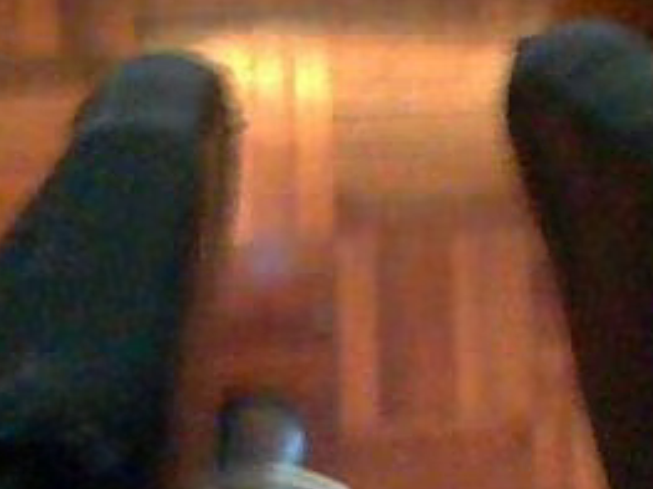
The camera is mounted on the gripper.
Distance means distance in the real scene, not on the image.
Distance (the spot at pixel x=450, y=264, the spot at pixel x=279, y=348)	13 centimeters
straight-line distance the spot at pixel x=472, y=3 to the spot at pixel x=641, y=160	59 centimeters
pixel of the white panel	can't see any white panel
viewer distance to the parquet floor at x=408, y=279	66 centimeters
